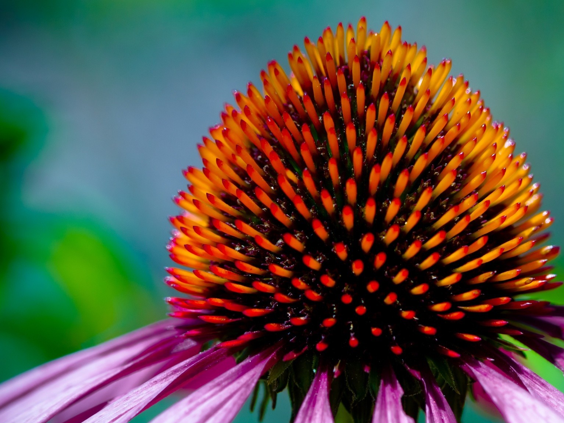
Between the drooping petal near (x=559, y=402) and the spiky flower cone near (x=359, y=211), the distance is two centimetres.
The real-world width of the spiky flower cone near (x=359, y=211) is close to three centimetres.
Measured from the camera, the spiky flower cone near (x=359, y=211) is six centimetres away.
